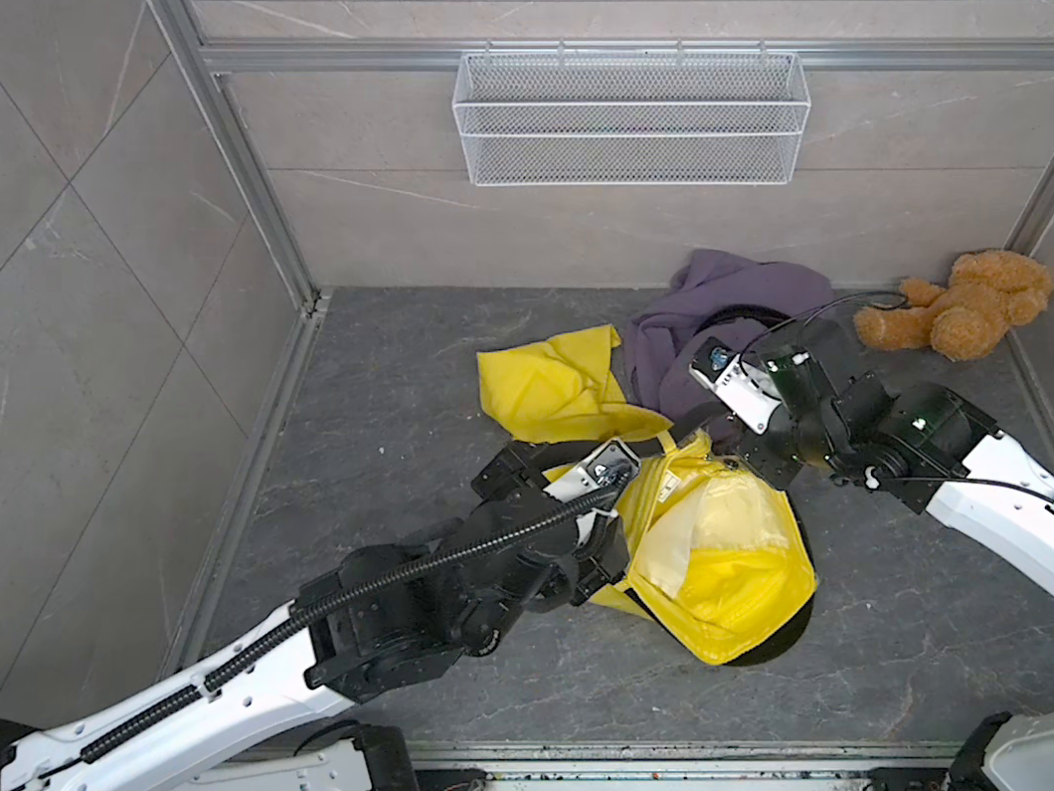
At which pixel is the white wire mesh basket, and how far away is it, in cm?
(512, 128), 95.4 cm
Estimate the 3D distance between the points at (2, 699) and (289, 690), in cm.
46.2
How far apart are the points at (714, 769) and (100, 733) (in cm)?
58.6
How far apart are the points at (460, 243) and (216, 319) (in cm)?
37.6
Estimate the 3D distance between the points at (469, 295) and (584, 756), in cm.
72.6
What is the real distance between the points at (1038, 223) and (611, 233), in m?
0.671
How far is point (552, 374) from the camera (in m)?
1.062
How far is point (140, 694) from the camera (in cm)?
43.1
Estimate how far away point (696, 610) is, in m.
0.855
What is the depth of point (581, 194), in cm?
111.9
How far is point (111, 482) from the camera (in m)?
0.807
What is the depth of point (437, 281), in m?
1.255
